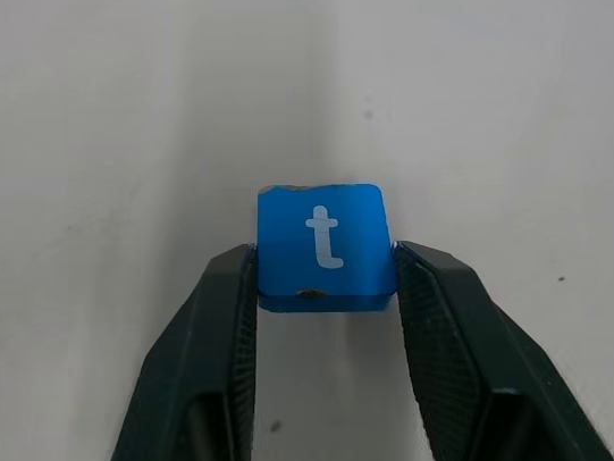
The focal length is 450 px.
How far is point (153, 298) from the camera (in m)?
0.124
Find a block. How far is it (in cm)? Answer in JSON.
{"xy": [325, 244], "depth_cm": 9.9}
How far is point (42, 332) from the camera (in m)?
0.121
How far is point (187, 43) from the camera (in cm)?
16.0
